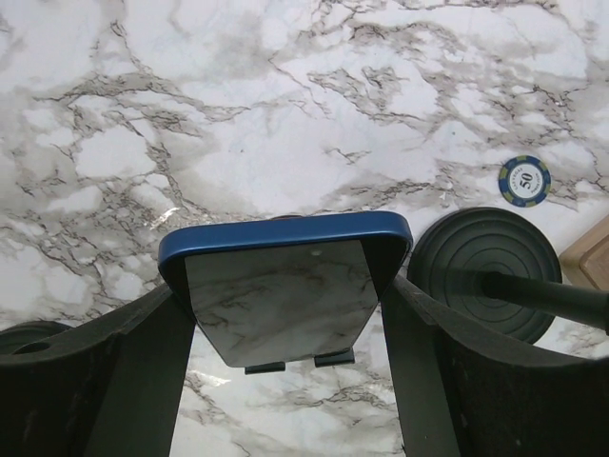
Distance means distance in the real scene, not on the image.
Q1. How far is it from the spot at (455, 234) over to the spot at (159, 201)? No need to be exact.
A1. 22cm

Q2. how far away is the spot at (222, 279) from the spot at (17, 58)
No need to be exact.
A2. 29cm

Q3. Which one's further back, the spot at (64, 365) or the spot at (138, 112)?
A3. The spot at (138, 112)

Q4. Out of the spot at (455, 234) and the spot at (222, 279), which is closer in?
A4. The spot at (222, 279)

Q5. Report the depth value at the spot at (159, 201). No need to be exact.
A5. 28cm

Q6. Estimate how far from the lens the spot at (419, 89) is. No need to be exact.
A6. 28cm

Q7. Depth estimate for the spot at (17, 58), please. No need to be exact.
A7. 28cm

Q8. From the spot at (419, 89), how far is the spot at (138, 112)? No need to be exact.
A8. 21cm

